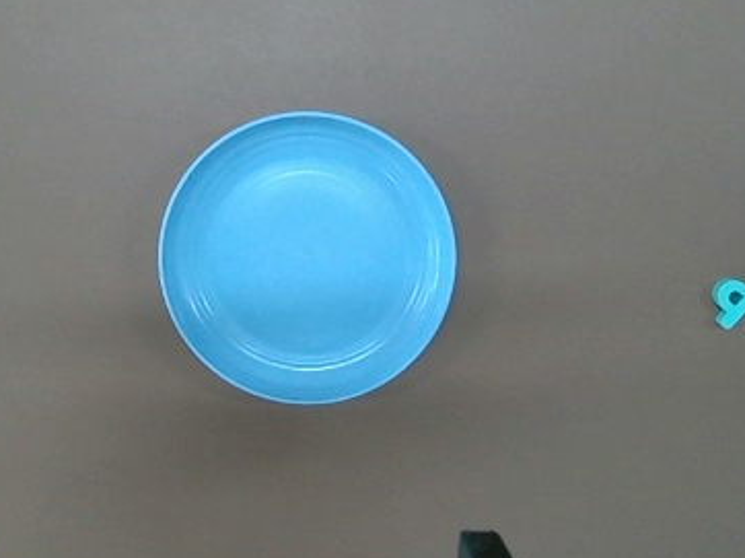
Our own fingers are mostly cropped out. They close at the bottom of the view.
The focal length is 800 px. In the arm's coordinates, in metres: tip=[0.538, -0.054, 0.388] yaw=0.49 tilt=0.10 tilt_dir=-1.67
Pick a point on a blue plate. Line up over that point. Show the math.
Blue plate: pixel (307, 248)
Going straight down, the gripper lands at: (293, 239)
Error right in the picture ≈ 0.009 m
Error up in the picture ≈ -0.006 m
Picture right, in the arm's axes = (cos(yaw), sin(yaw)) = (cos(0.49), sin(0.49)) = (0.882, 0.471)
Picture up, in the arm's axes = (-sin(yaw), cos(yaw)) = (-0.471, 0.882)
Move = error right × picture right + error up × picture up = 0.009 × (0.882, 0.471) + (-0.006) × (-0.471, 0.882) = (0.011, -0.001) m
Goal = tip + move = (0.538, -0.054) + (0.011, -0.001) = (0.549, -0.055) m
Distance to move = √(0.011² + (-0.001)²) = 0.011 m
Lined up before moving (within 0.02 m)? 0.011 < 0.02, so yes
